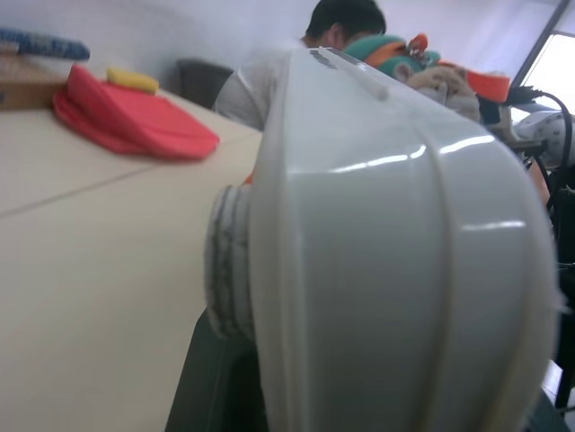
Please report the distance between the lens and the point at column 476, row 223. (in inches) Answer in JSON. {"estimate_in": 1.9}
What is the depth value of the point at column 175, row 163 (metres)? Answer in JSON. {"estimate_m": 0.475}
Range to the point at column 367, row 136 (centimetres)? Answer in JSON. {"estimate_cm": 6.2}
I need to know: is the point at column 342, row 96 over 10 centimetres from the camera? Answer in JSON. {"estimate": false}
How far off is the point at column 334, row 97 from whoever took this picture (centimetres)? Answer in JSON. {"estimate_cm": 8.1}
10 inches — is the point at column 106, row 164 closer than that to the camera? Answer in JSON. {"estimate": false}
